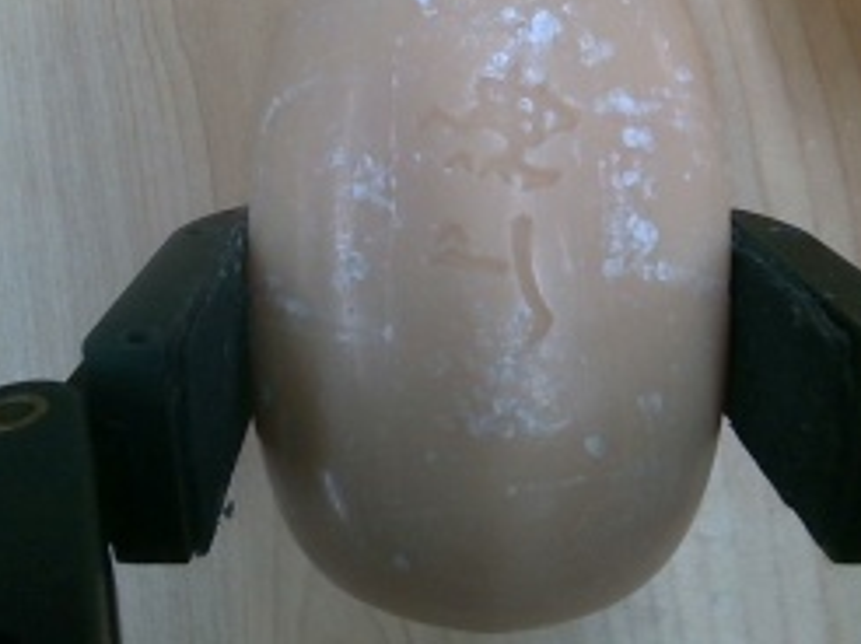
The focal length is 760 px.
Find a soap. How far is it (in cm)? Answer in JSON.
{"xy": [488, 208], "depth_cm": 7.4}
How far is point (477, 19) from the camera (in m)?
0.078
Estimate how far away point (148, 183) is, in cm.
13.7
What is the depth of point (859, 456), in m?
0.067
